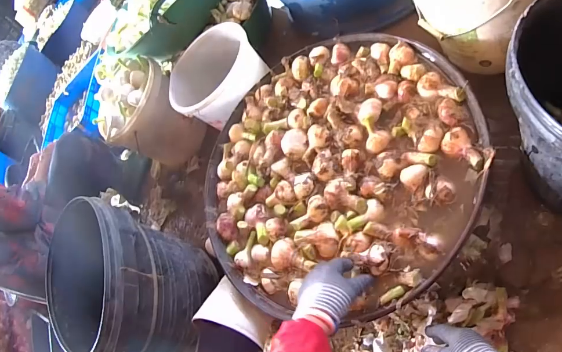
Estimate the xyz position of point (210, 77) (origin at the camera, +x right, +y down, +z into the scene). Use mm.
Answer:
(-187, -236, 879)

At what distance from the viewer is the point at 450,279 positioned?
0.655 meters

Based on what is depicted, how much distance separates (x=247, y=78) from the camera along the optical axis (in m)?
0.875

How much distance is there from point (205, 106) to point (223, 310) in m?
0.467

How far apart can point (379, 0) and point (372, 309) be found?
0.742 m

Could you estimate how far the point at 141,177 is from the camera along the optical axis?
1327 mm

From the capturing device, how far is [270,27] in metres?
1.223

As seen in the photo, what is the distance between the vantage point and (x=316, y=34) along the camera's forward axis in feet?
3.476

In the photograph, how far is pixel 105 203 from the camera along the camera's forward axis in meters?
0.727

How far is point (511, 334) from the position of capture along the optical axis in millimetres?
560

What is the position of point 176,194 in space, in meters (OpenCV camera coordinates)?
(-0.367, 0.072, 1.217)

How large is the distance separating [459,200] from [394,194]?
0.372 ft

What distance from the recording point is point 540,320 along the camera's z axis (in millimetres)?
526

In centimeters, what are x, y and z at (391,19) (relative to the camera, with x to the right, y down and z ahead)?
(28.8, -43.1, 88.7)

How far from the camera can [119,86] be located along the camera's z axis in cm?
104.7
